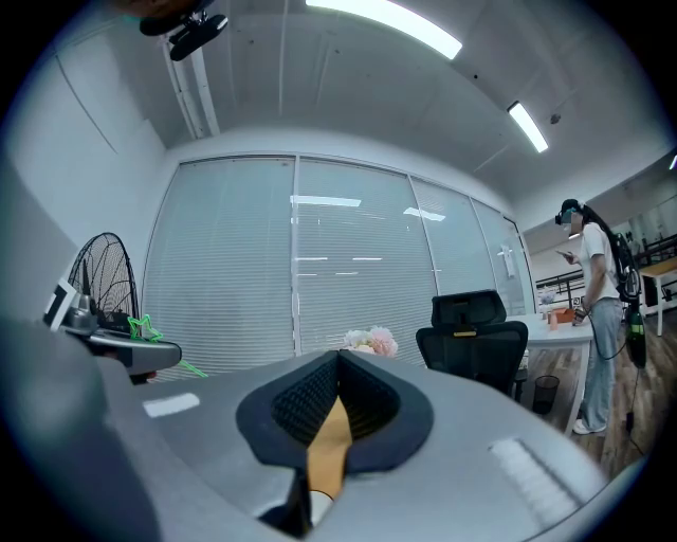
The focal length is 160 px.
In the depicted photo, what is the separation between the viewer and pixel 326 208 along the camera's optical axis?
1.107 meters

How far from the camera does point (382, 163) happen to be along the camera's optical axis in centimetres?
141.2

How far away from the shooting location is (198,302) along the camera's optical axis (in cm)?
76.3

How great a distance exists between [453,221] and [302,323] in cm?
177.7

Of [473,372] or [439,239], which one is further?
[439,239]

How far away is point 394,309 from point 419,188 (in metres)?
1.274

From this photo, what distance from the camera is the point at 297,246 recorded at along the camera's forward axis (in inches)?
38.96

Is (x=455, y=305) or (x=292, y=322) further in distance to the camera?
(x=292, y=322)

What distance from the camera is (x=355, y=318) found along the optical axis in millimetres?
970

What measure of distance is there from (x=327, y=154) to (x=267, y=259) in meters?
1.105

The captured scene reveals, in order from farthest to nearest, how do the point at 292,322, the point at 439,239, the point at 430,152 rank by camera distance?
1. the point at 430,152
2. the point at 439,239
3. the point at 292,322

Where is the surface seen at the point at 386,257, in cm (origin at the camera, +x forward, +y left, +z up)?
(113.1, -34.6, 9.9)

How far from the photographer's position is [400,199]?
1.324m

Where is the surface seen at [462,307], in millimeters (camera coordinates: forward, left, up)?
(547, -503, -146)

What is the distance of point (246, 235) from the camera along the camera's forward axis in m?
0.933

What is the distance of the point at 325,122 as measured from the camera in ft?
4.595

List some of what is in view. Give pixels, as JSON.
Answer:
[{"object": "person", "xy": [592, 308]}]

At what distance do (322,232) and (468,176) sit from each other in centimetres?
267.8
